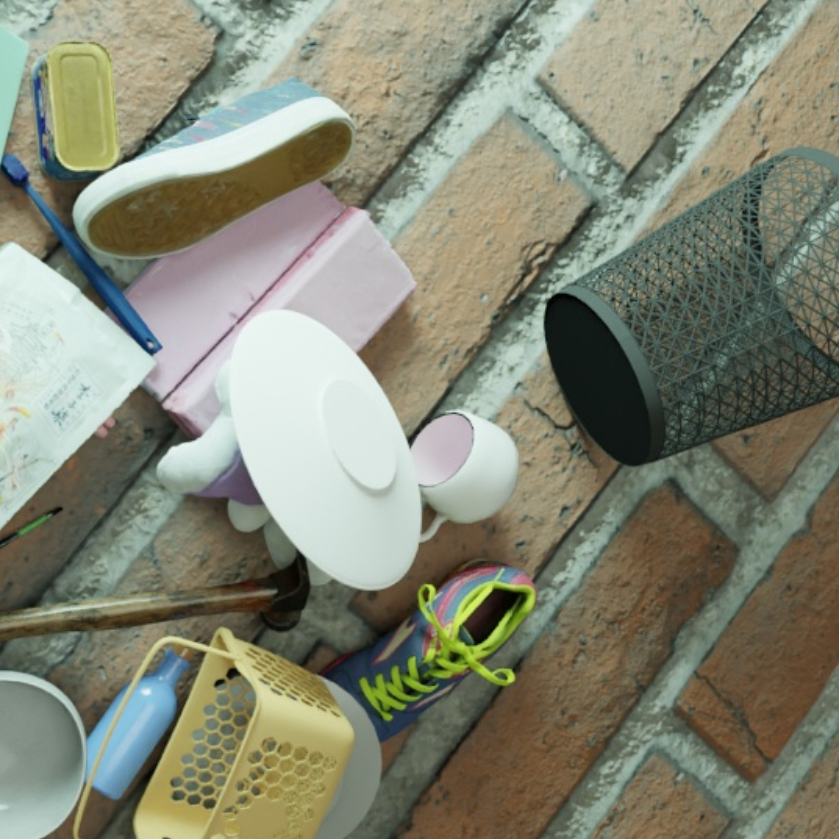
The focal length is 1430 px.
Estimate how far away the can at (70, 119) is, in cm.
109.0
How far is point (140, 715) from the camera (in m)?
1.121
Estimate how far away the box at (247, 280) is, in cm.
115.6
